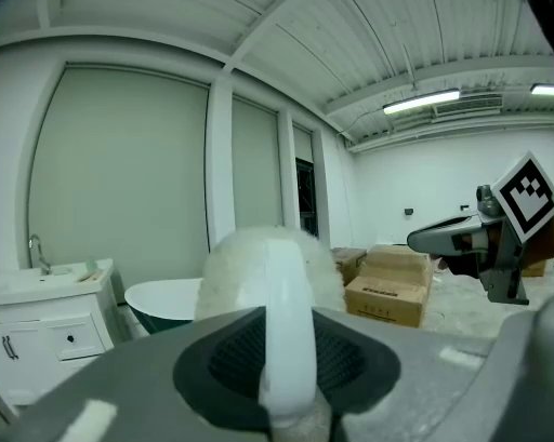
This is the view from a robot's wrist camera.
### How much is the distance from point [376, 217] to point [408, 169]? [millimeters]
1170 mm

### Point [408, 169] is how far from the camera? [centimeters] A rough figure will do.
256 cm

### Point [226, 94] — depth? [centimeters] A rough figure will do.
143 cm

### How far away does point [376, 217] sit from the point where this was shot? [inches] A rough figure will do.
120 in

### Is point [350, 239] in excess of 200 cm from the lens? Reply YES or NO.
YES

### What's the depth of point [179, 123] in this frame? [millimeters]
1255 mm

